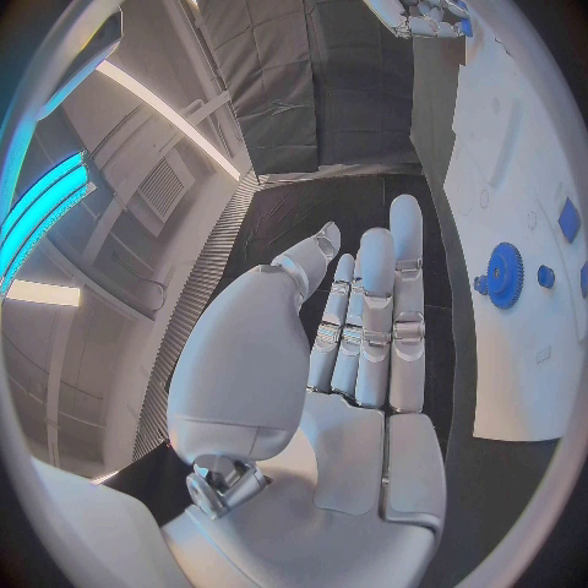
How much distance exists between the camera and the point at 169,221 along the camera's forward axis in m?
1.468

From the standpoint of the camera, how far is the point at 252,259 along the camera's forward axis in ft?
3.414

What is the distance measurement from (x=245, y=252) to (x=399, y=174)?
1.174 meters

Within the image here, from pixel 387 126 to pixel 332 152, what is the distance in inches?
16.19

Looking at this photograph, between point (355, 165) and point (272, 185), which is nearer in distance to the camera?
point (355, 165)

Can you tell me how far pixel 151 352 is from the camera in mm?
1047

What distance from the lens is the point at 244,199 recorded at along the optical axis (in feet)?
4.690

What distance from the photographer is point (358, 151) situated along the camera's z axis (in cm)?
95.0

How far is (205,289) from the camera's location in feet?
3.612

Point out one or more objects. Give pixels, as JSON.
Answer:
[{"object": "gear", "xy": [505, 273]}]

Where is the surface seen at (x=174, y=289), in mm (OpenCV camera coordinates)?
(-1073, -41, 1233)

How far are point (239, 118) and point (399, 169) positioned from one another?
1.193 m

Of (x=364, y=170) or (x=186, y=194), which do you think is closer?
(x=364, y=170)

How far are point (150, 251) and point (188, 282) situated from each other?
2.198 ft

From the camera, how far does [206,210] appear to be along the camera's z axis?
1.611 m

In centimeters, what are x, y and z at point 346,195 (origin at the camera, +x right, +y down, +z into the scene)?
(32.1, -52.7, 99.6)

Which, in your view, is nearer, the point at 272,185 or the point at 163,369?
the point at 163,369

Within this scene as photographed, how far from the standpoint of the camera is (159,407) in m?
0.838
